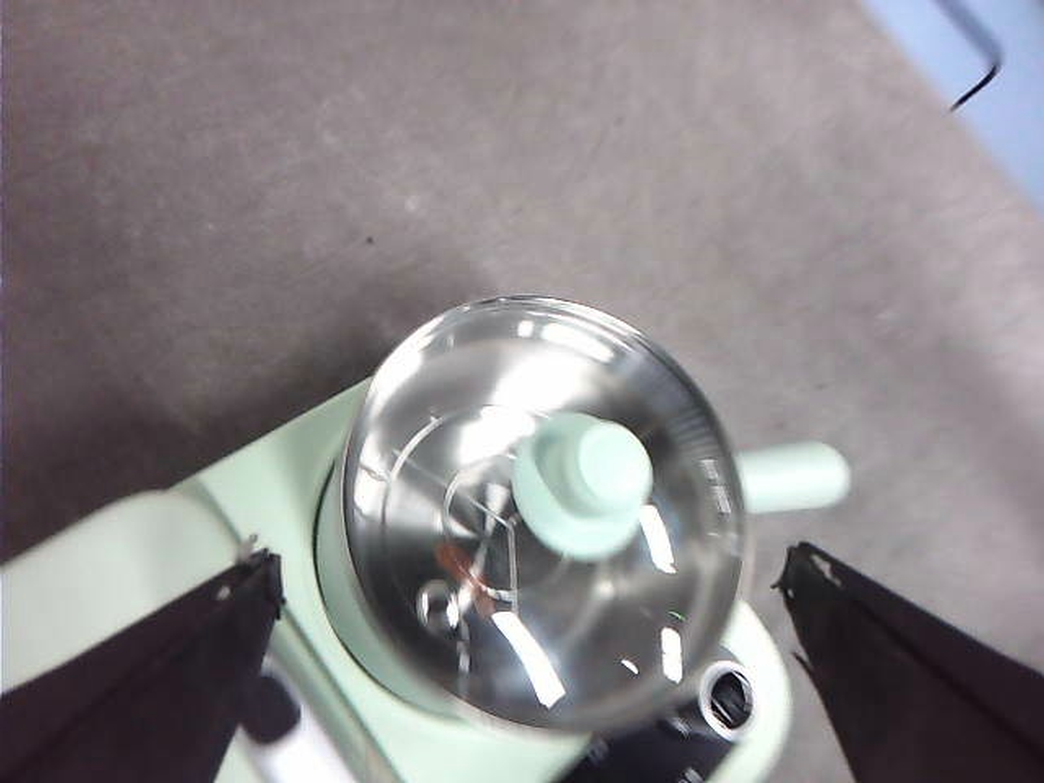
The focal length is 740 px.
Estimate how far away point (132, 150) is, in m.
0.410
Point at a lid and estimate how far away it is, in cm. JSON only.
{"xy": [545, 513], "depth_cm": 24.2}
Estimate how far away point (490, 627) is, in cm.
25.3
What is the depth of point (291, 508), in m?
0.316
